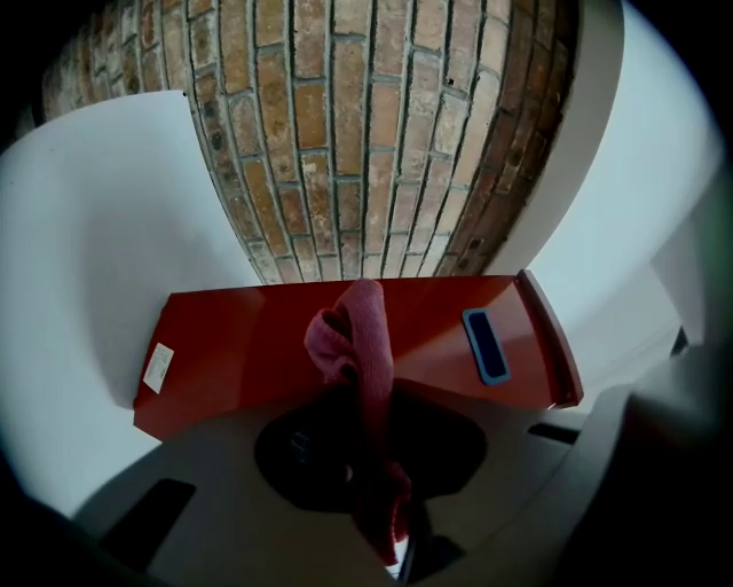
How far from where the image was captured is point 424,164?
26.9 centimetres

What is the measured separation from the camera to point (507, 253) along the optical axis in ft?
1.213

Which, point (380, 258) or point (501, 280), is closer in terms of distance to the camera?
point (501, 280)

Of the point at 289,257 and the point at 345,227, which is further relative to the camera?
the point at 289,257

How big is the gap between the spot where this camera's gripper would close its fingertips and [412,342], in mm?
53

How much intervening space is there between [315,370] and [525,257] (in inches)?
18.67

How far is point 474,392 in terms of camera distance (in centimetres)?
12.4

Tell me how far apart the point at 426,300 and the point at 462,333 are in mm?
48

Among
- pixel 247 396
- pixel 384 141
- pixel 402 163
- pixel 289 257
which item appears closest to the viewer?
pixel 247 396

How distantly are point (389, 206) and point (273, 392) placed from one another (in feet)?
1.200

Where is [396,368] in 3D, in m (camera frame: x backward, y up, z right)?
(-0.137, -0.062, 0.026)

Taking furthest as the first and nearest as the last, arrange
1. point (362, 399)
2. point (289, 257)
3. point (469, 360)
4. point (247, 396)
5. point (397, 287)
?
point (289, 257)
point (397, 287)
point (469, 360)
point (247, 396)
point (362, 399)

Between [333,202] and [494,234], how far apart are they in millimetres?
428

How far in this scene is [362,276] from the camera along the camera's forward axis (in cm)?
50.1

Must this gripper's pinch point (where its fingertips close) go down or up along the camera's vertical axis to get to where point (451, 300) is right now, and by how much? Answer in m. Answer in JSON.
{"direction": "up", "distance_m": 0.047}

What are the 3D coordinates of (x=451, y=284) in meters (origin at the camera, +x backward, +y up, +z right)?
(-0.187, 0.012, 0.099)

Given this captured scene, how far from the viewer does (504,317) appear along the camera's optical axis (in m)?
0.166

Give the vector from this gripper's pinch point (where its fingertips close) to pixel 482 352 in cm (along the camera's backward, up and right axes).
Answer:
(-3.1, -0.1, 10.3)

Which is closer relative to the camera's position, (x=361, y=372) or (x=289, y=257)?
(x=361, y=372)

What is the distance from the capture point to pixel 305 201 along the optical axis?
31.0 centimetres

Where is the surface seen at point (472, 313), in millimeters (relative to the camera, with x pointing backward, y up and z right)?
(-163, -19, 111)

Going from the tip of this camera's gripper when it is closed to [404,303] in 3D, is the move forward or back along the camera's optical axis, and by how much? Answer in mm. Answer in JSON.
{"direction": "forward", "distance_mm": 62}

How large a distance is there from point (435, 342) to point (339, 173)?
1.032ft

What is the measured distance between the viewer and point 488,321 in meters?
0.159

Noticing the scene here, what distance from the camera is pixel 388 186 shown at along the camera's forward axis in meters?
0.303

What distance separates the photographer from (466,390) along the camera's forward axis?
0.411 feet

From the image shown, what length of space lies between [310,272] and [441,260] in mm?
375
